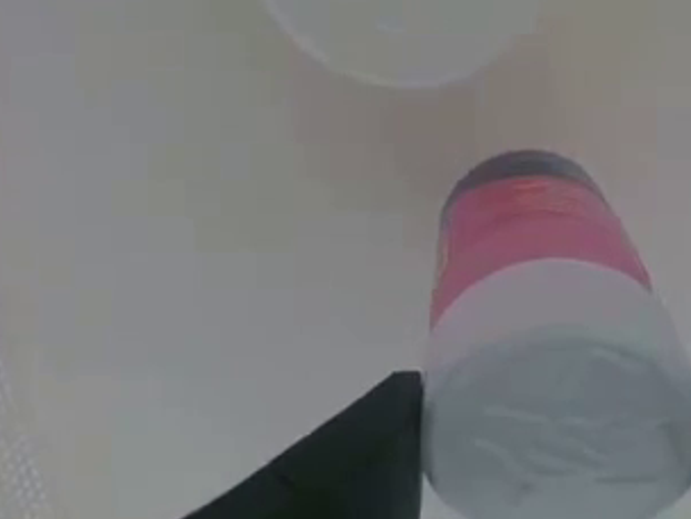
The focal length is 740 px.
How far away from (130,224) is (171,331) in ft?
0.097

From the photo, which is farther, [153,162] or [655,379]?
[153,162]

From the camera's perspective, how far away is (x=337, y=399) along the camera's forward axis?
0.201m

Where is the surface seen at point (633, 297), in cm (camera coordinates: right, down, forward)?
(3.8, 0.5, 9.2)

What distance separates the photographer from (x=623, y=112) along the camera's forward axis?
0.561 ft

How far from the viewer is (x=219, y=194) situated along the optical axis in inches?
7.40

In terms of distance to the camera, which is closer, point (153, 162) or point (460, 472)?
point (460, 472)

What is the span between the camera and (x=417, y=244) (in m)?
0.186

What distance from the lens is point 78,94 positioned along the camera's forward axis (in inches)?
7.30

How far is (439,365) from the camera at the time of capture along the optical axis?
0.307 feet

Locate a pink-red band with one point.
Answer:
[535, 231]

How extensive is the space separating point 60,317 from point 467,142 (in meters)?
0.115

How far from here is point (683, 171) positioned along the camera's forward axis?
6.84 inches

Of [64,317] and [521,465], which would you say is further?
[64,317]

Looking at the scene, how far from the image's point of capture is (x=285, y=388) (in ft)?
0.661

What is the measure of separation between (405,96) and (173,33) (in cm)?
5.4

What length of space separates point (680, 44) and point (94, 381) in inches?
6.83

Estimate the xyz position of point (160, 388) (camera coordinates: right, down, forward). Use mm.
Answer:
(-48, 35, 206)
